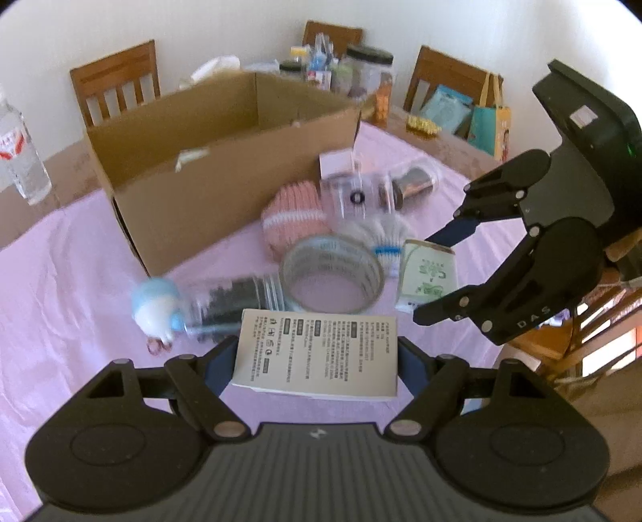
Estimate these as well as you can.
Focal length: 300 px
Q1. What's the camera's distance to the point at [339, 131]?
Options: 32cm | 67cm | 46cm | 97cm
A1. 32cm

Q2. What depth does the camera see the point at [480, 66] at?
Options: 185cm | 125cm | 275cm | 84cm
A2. 84cm

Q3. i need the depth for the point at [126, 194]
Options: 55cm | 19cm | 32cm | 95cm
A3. 19cm

